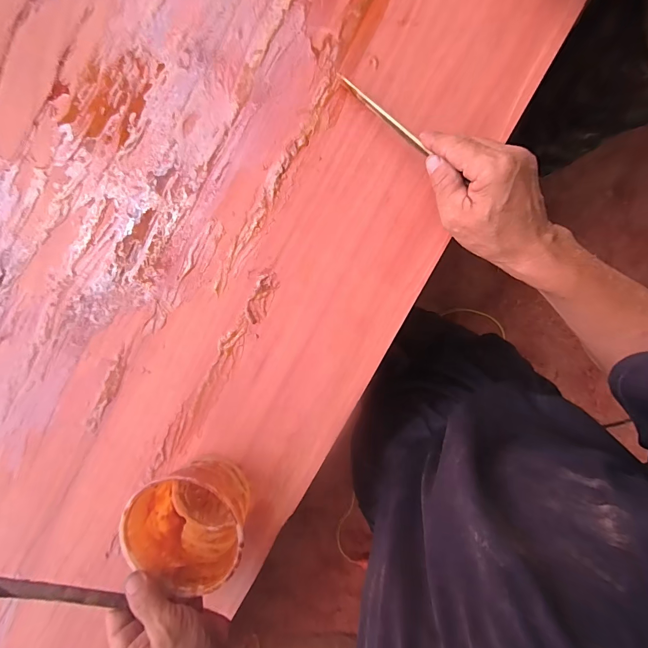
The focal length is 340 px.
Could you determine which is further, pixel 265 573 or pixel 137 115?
pixel 265 573

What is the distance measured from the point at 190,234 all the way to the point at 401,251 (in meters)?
0.23

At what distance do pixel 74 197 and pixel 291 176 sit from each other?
24.4 centimetres

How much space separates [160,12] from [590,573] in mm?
574

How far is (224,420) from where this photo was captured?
387 mm

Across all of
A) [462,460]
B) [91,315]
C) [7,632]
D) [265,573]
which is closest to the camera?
[462,460]

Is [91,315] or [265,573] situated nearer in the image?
[91,315]

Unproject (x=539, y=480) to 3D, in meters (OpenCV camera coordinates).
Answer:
(0.142, 0.104, 0.228)

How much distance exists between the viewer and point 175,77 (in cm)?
36.7

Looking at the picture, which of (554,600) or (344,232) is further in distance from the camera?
(344,232)

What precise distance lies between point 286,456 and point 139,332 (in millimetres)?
216

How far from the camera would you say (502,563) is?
179 mm

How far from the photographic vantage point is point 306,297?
1.217 ft

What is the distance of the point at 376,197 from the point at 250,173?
13.6cm

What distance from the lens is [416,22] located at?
0.34m

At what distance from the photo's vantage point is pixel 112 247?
38.0 cm

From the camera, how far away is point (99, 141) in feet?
1.24

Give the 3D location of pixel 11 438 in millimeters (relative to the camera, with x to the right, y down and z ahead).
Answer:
(-370, 135, 408)

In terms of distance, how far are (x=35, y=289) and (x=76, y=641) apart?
432mm

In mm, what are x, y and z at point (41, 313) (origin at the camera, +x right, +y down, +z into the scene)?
(-321, -12, 392)

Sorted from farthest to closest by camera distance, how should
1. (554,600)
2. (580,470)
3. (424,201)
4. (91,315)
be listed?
(91,315)
(424,201)
(580,470)
(554,600)

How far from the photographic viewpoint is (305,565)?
1.25 metres

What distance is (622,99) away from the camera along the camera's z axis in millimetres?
701
